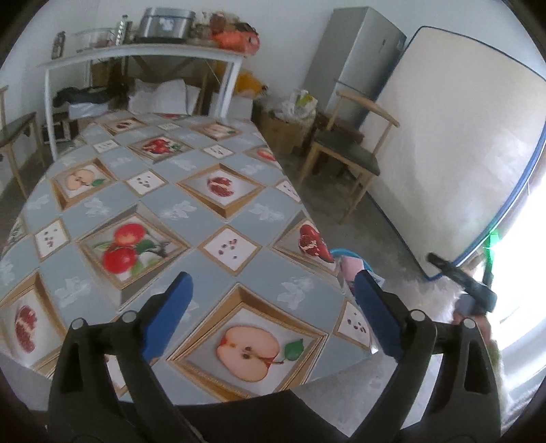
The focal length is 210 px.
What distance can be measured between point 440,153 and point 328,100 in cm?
109.2

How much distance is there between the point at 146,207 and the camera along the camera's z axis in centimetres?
28.7

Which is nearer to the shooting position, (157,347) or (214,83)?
(157,347)

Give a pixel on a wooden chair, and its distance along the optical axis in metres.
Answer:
[345, 153], 1.027 metres

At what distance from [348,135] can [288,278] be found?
1.439m

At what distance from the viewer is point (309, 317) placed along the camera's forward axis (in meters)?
0.239

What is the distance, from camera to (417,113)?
1.211 m

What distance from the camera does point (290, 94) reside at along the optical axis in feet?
6.797

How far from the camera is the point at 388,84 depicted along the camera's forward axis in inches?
57.07

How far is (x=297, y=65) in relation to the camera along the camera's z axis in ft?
6.125

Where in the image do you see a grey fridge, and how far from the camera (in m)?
[355, 55], 1.342 m

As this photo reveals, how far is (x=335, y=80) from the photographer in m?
1.555

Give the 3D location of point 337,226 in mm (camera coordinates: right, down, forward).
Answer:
(384, 57, 1238)

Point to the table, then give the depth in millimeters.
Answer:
(102, 218), 239 millimeters

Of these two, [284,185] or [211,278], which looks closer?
[211,278]

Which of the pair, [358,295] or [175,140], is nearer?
[358,295]

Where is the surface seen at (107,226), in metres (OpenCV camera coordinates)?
(-0.243, 0.014, 0.234)

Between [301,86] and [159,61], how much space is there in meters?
1.576

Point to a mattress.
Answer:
[454,143]

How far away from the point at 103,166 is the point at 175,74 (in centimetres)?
167.8

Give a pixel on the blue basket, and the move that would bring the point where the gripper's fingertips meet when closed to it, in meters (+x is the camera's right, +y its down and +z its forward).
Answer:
(345, 253), offset (0.270, 0.104, 0.628)

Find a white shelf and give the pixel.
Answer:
[143, 50]

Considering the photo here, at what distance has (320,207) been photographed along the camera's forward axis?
1.324m
